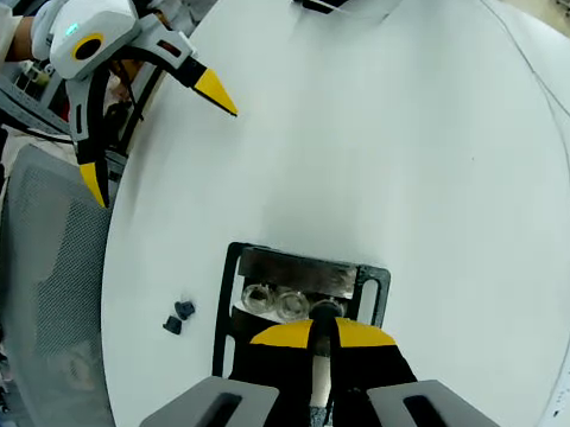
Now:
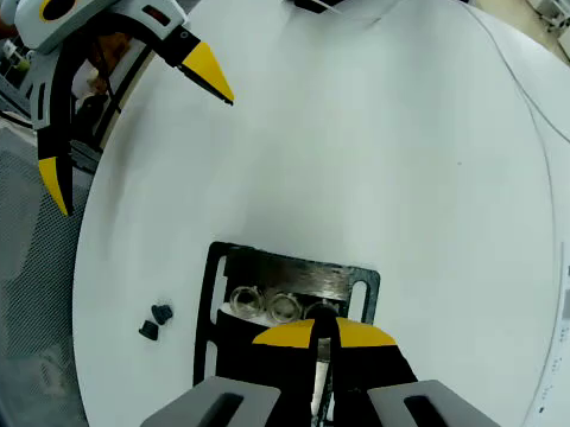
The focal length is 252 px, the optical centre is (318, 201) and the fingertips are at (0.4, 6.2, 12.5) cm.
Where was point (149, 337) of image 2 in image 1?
[173, 331]
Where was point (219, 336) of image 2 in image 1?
[236, 330]
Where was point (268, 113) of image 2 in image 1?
[280, 116]
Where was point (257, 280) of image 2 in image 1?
[269, 279]
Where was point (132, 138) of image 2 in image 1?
[154, 146]
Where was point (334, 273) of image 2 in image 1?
[340, 272]
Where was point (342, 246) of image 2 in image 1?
[353, 245]
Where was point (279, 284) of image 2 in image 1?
[291, 282]
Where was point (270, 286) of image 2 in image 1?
[282, 284]
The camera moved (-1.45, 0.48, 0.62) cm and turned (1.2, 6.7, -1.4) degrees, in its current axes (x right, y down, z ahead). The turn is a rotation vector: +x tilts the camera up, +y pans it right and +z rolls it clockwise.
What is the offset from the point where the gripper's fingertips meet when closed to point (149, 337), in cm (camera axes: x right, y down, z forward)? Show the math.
Match in image 1: (173, 331)
Lens distortion: too large to triangulate
Depth ≈ 15.6 cm
Right of the camera ≈ -14.4 cm
Down from the camera ≈ 11.5 cm
From the fingertips = (right, down, depth) − fingertips = (-14.4, 11.5, 15.6) − (0.4, 6.2, 12.5) = (-14.8, 5.3, 3.1) cm
Between the fingers? no
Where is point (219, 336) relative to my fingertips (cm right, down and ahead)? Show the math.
Match in image 1: (236, 330)
Lens distortion: too large to triangulate
Depth ≈ 13.6 cm
Right of the camera ≈ -6.4 cm
Down from the camera ≈ 8.6 cm
From the fingertips = (right, down, depth) − fingertips = (-6.4, 8.6, 13.6) − (0.4, 6.2, 12.5) = (-6.8, 2.4, 1.1) cm
Between the fingers? no
